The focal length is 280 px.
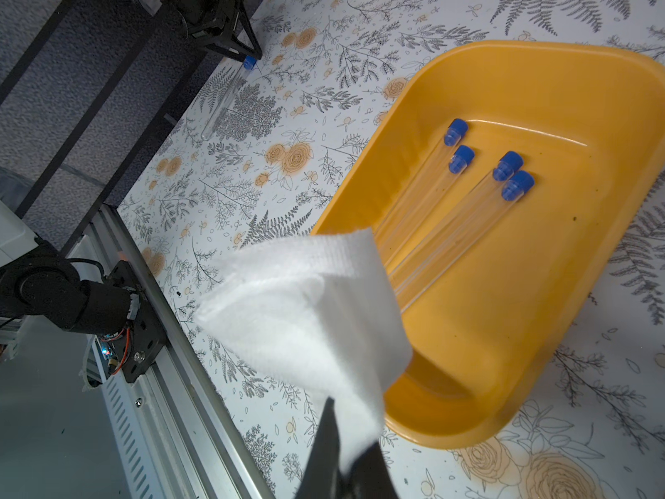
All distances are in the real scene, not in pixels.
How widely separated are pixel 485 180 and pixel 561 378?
0.475 ft

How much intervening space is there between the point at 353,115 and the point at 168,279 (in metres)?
0.33

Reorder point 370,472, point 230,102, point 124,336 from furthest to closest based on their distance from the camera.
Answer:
1. point 230,102
2. point 124,336
3. point 370,472

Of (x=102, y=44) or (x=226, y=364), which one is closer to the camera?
(x=226, y=364)

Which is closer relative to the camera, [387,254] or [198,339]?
[387,254]

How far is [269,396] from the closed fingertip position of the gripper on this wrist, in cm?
20.0

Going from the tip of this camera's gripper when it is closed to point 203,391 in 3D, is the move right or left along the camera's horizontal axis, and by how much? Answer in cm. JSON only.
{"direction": "left", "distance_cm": 14.5}

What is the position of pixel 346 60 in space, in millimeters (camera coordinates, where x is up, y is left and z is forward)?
(239, -20, 380)

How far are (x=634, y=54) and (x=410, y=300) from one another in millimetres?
194

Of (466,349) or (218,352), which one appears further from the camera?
(218,352)

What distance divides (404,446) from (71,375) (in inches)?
20.01

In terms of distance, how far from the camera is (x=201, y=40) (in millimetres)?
451

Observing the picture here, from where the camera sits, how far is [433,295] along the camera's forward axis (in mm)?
224

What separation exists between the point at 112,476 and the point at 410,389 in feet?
1.21

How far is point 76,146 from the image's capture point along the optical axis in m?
0.54

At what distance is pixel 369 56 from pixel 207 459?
0.47 meters

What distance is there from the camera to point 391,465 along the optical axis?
20.0 centimetres

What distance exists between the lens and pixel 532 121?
224mm

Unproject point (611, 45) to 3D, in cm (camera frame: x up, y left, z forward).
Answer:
(15.8, -23.2, 22.5)

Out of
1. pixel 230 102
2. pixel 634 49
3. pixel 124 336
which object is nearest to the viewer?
pixel 634 49

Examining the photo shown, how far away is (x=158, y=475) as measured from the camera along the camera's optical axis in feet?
0.98

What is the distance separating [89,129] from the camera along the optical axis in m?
0.55

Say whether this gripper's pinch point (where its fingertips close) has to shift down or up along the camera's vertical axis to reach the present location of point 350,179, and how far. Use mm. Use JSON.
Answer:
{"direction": "up", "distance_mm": 103}

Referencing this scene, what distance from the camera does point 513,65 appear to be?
0.20m

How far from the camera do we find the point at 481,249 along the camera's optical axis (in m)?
0.22

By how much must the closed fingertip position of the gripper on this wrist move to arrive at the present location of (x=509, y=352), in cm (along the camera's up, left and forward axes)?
(-1.4, -11.8, 9.2)

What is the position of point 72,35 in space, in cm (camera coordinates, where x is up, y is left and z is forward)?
(33.3, 43.4, 48.5)
